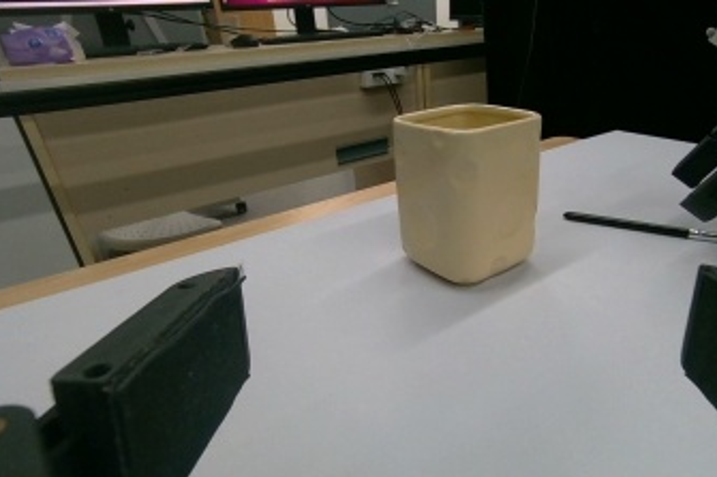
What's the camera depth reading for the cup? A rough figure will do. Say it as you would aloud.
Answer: Two hundred eighty-nine millimetres
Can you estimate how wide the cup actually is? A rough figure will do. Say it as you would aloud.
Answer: Ninety-eight millimetres
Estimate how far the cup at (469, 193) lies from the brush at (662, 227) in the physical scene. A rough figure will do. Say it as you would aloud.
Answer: One hundred ninety-six millimetres
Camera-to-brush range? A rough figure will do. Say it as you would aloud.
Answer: Three hundred eighty-three millimetres
